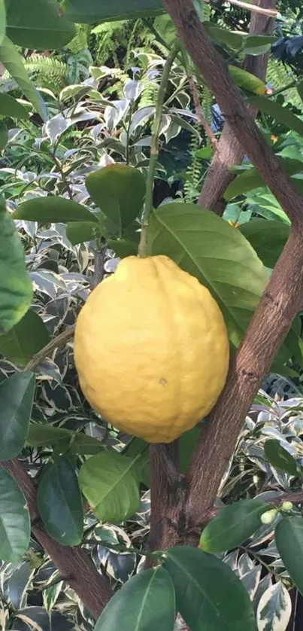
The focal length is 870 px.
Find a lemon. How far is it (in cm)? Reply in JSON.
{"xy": [151, 349], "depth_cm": 51.6}
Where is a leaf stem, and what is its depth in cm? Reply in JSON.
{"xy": [155, 148], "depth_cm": 54.9}
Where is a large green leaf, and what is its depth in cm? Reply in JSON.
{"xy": [211, 258], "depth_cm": 58.4}
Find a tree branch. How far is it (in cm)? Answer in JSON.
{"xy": [50, 348], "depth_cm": 58.0}
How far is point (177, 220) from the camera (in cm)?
57.8
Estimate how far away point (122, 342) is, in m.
0.515
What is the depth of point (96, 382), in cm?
52.8
